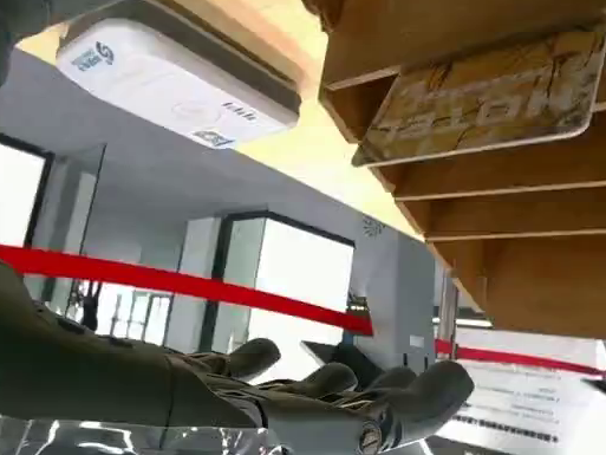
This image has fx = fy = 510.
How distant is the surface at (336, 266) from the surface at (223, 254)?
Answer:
About 0.90 m.
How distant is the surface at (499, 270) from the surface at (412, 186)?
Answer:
About 0.08 m.
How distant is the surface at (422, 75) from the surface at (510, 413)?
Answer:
About 7.40 m.
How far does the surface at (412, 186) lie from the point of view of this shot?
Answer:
About 0.18 m.
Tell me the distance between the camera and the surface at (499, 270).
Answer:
About 0.23 m.
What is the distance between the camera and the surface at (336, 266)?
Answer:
About 4.15 m.
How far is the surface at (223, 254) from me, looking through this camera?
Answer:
About 3.94 m.
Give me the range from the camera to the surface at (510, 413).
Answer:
About 6.53 m.
